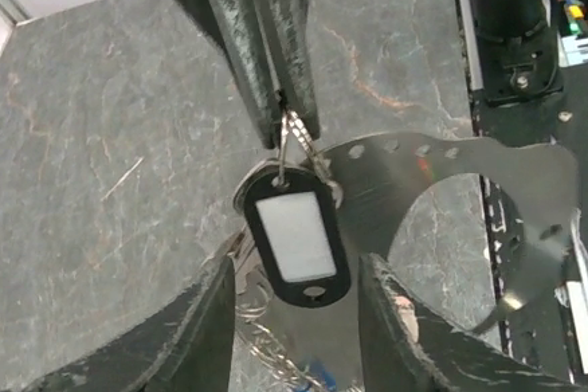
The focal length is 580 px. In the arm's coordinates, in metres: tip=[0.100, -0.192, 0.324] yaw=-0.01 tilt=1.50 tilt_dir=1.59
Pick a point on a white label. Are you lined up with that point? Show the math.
White label: at (290, 211)
Going straight down, the gripper lands at: (294, 266)
Gap right in the picture ≈ 0.006 m
Gap up in the picture ≈ 0.004 m
Picture right, in the arm's axes = (cos(yaw), sin(yaw)) = (cos(-0.01), sin(-0.01)) = (1.000, -0.010)
Picture up, in the arm's axes = (-sin(yaw), cos(yaw)) = (0.010, 1.000)
Move = gap right × picture right + gap up × picture up = 0.006 × (1.000, -0.010) + 0.004 × (0.010, 1.000) = (0.006, 0.004) m
Target = tip + move = (0.100, -0.192) + (0.006, 0.004) = (0.106, -0.188) m
Distance to move = √(0.006² + 0.004²) = 0.007 m
Lined up (within 0.02 m)? 0.007 < 0.02, so yes
